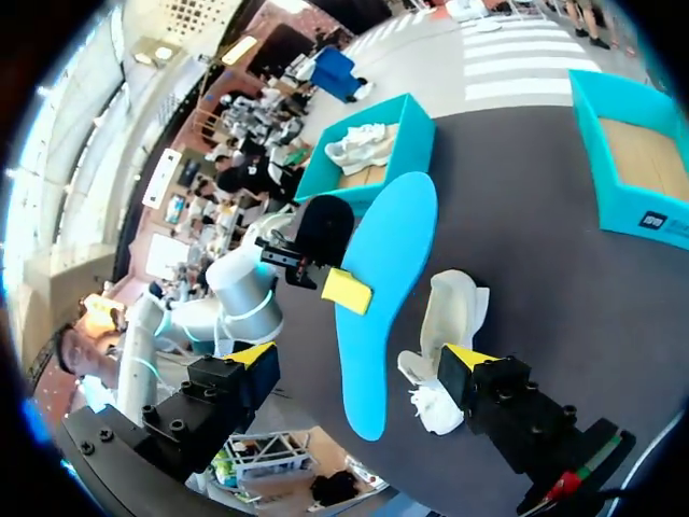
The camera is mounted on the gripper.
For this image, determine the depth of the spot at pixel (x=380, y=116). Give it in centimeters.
55.4
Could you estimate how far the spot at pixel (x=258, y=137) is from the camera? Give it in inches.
154.1
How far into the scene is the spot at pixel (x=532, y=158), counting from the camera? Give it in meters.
0.335
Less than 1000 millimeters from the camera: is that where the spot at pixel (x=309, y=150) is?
no
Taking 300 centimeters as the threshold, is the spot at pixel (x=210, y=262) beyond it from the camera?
no
